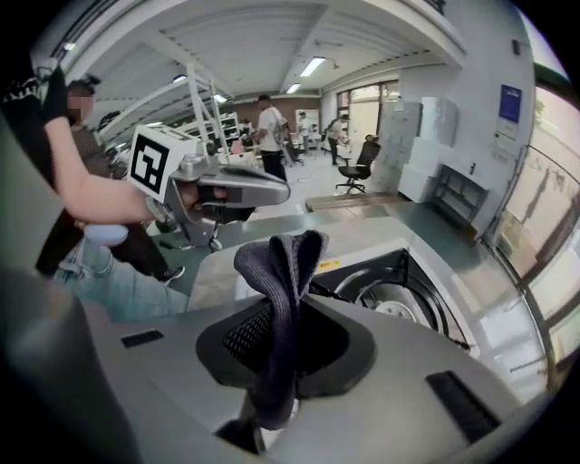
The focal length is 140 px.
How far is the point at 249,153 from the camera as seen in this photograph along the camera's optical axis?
8.511ft

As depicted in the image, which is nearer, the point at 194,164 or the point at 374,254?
the point at 194,164

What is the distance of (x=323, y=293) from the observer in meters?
0.170

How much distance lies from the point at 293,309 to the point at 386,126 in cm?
319.0

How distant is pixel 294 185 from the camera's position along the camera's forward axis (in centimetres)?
289.6

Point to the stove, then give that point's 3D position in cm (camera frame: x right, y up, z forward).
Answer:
(409, 273), at (18.9, -7.2, 17.5)

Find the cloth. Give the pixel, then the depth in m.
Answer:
(279, 263), 0.086 m

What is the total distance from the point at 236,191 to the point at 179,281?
1400 mm

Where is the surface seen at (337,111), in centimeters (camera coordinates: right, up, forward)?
(173.4, 440.2, 407.2)

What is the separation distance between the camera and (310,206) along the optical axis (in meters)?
2.052

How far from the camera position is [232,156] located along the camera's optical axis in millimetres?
2492

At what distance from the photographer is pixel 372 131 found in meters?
2.871

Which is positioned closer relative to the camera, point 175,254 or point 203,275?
point 203,275

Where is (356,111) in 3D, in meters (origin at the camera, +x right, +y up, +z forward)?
(2.002, 3.604, 3.209)

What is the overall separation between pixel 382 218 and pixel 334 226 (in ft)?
0.585

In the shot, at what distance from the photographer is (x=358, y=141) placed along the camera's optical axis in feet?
10.285

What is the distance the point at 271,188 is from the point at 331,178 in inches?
128.64

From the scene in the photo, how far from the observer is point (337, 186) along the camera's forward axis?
2710 millimetres

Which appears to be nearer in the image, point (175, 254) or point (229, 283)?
point (229, 283)
